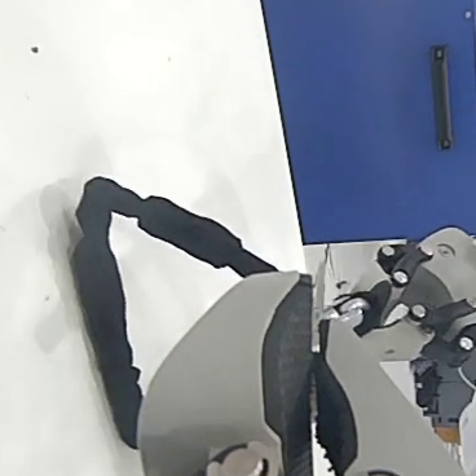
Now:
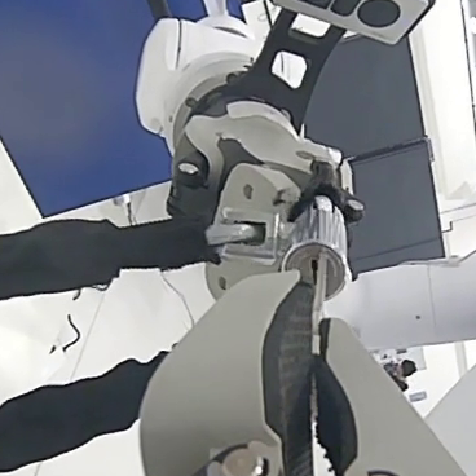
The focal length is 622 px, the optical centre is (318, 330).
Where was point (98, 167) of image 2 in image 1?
[345, 213]
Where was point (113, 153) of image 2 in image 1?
[361, 204]
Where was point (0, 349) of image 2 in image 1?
hidden
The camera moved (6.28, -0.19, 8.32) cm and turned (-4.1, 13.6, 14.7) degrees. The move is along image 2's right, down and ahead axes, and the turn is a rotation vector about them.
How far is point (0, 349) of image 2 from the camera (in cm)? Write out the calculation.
Match in image 1: hidden, so can't triangulate
Depth ≈ 52.4 cm
